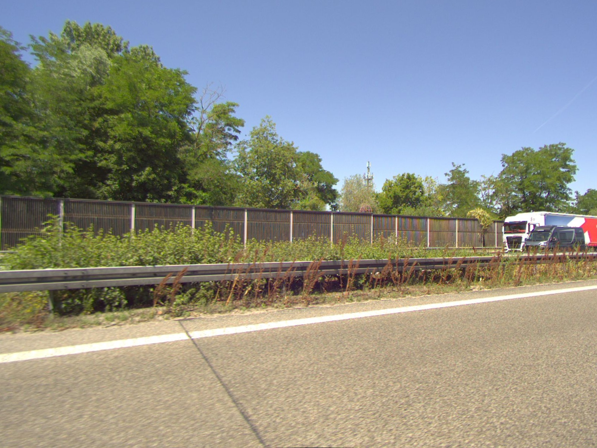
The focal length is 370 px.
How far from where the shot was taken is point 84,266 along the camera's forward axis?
5.88 metres

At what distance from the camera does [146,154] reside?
28267 mm

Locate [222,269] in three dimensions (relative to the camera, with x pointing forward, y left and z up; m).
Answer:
(6.92, 1.40, -0.82)

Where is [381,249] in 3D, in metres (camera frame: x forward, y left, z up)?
(9.03, -2.07, -0.62)

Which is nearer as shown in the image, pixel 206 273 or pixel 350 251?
pixel 206 273

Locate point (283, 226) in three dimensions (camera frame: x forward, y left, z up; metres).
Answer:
(30.78, 1.21, -0.21)

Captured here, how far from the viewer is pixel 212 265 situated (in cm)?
682

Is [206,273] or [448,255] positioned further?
[448,255]

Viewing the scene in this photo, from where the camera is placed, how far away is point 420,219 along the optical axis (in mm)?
38296

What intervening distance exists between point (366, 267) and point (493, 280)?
387 centimetres

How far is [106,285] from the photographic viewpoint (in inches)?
249

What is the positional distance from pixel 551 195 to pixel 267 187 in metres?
42.6

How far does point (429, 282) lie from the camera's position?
8886 millimetres

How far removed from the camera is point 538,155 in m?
48.5

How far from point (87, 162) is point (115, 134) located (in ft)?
13.6

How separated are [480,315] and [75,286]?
6.60 metres

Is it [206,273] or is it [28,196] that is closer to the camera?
[206,273]

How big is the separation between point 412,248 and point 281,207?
21663 mm

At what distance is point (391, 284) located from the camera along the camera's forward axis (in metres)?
8.59

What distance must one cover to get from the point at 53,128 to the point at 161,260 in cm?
2342

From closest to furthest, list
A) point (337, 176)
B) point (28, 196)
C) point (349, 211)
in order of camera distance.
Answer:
point (28, 196) → point (349, 211) → point (337, 176)

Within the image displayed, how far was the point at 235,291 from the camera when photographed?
6679 mm

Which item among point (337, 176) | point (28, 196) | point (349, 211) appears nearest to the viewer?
point (28, 196)
